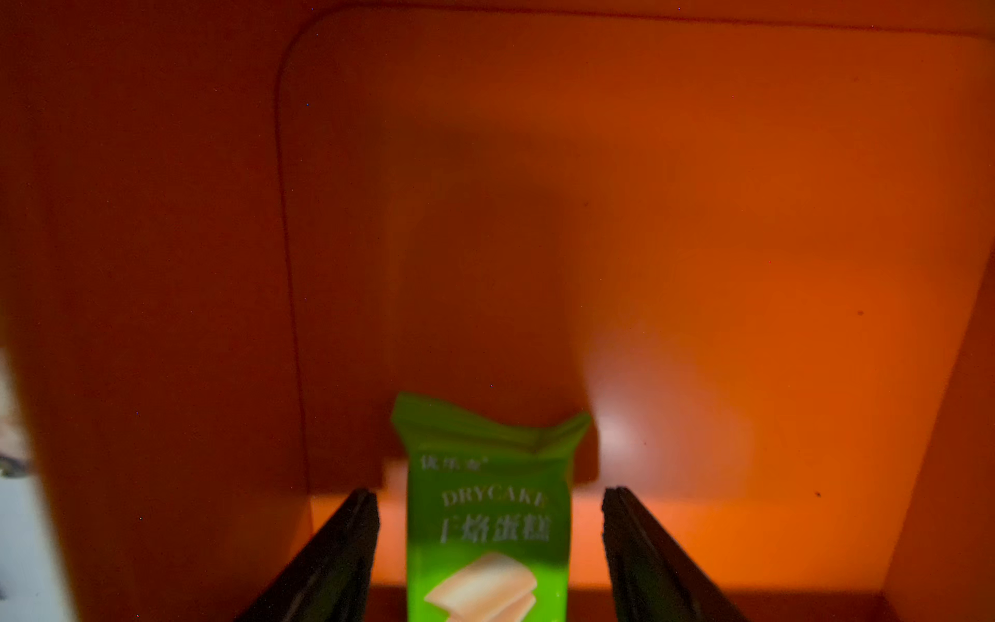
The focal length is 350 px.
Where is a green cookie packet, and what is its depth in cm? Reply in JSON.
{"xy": [488, 474], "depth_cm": 8.5}
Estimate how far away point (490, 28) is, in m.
0.08
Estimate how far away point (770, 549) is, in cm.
11.1
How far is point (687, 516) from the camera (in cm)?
10.8
